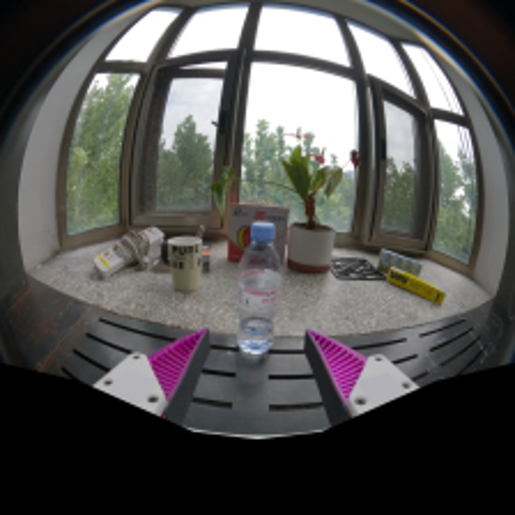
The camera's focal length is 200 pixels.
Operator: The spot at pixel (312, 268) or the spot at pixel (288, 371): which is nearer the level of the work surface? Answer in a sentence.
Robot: The spot at pixel (288, 371) is lower.
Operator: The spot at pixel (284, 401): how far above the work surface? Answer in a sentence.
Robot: It's 0 mm up.
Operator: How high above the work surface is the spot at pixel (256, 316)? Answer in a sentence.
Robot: Its height is 86 mm.
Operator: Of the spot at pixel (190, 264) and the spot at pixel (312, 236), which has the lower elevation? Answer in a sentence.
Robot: It's the spot at pixel (190, 264).
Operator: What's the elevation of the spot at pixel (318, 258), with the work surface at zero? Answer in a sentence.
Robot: Its height is 58 mm.
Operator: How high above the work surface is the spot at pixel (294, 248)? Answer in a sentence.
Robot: It's 77 mm up.
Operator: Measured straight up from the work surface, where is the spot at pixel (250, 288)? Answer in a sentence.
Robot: Its height is 131 mm.
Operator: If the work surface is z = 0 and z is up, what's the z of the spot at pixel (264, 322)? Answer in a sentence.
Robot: It's 74 mm up.
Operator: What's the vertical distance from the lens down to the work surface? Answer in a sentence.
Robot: The camera is at 259 mm.
